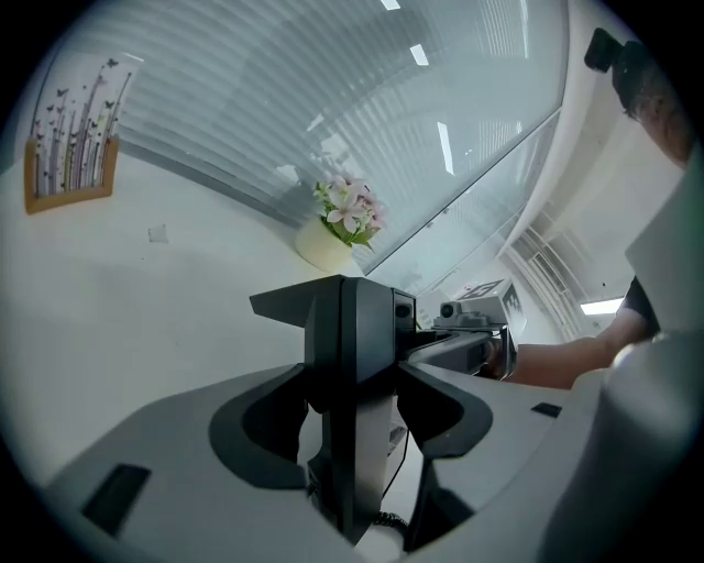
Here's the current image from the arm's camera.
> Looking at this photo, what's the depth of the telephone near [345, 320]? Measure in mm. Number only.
84
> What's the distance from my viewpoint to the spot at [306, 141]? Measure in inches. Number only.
10.4
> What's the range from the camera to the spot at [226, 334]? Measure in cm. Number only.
12.6
